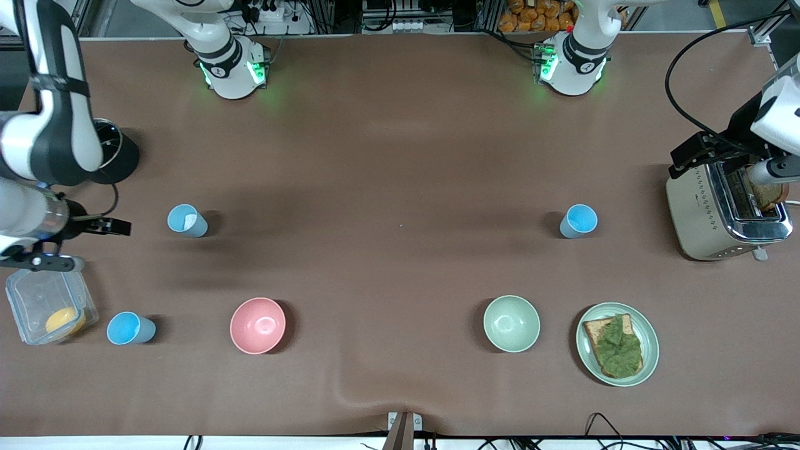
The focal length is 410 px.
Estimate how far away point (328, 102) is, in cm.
127.0
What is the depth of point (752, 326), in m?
1.015
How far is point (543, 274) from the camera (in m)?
1.069
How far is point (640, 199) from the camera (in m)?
1.137
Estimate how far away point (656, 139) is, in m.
1.205
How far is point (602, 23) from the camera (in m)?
1.013
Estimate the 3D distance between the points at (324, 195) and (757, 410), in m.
1.184
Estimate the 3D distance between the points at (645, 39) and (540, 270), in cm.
88.1
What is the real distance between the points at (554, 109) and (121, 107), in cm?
134.5
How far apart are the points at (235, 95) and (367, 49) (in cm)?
44.4
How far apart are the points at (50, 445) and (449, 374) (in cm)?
95.9
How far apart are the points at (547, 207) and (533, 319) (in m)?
0.322
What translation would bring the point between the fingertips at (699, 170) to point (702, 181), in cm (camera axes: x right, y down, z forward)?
25.0, -1.8, 32.9
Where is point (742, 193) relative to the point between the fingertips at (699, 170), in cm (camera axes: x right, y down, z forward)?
32.0, 1.3, 29.8
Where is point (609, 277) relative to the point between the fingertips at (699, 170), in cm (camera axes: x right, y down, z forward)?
6.1, 22.4, 40.3
